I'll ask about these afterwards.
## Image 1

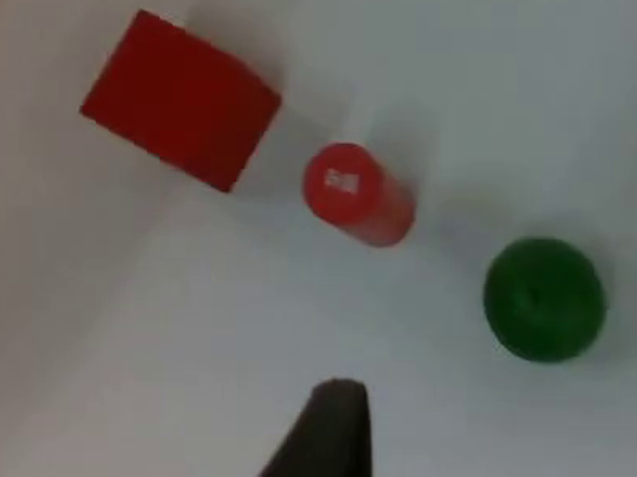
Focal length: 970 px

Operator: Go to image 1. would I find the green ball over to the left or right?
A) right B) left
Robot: A
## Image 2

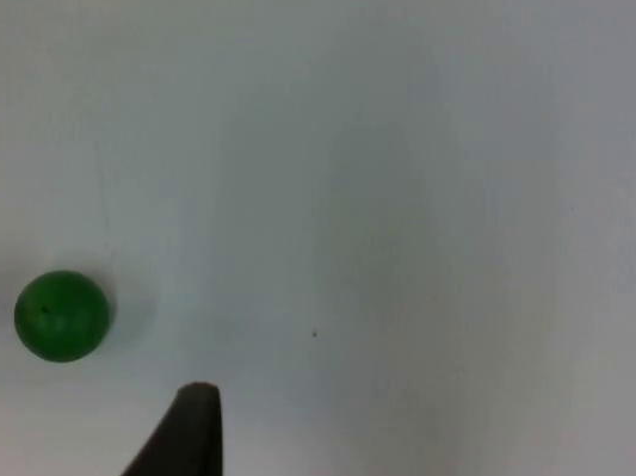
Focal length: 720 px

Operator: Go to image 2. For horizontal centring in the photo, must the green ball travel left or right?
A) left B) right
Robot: B
